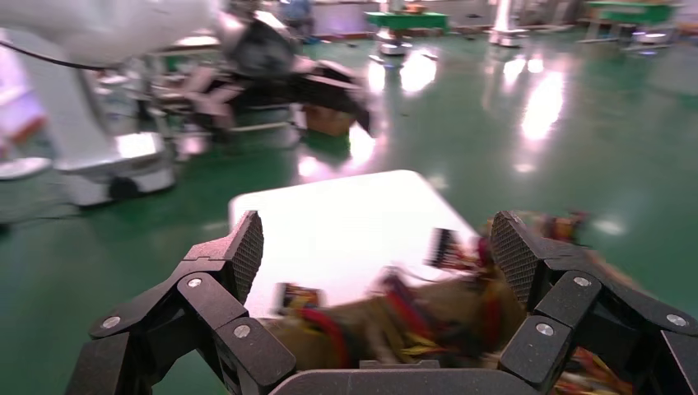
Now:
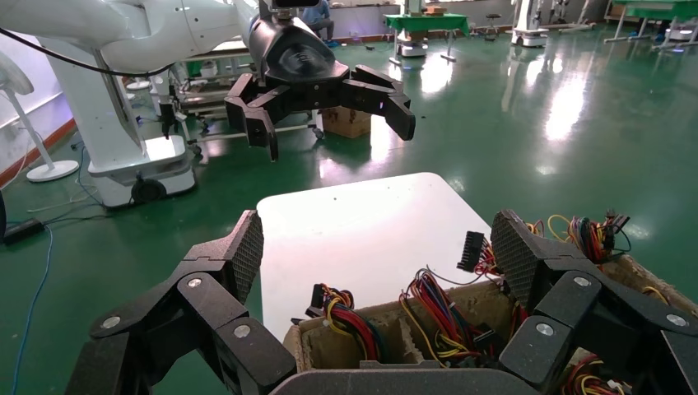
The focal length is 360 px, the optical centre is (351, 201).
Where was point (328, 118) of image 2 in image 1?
[309, 115]
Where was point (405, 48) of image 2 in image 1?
[387, 46]
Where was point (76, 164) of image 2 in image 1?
[44, 161]
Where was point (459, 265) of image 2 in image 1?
[425, 261]
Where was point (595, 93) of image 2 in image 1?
[572, 93]
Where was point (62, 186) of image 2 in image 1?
[31, 184]
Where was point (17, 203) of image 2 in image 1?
out of view
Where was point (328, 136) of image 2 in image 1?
[310, 133]
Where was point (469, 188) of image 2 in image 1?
[449, 186]
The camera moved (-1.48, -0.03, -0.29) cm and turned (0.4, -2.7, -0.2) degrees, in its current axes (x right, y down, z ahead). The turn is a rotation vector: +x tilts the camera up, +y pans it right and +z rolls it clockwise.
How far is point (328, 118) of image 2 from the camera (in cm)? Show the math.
Same point in image 1: (309, 115)
Lens distortion: small
Corrected for the turn = (309, 115) rotated by (-0.4, 2.7, 0.2) degrees = (326, 118)
Parallax in x = 326 - 328 = -2 px, too small to triangulate
Depth ~ 313.0 cm
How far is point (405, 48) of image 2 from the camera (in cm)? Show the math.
Same point in image 1: (387, 46)
Lens distortion: small
Corrected for the turn = (387, 46) rotated by (-0.4, 2.7, 0.2) degrees = (405, 48)
Parallax in x = 405 - 405 = 0 px, too small to triangulate
Depth ~ 535.9 cm
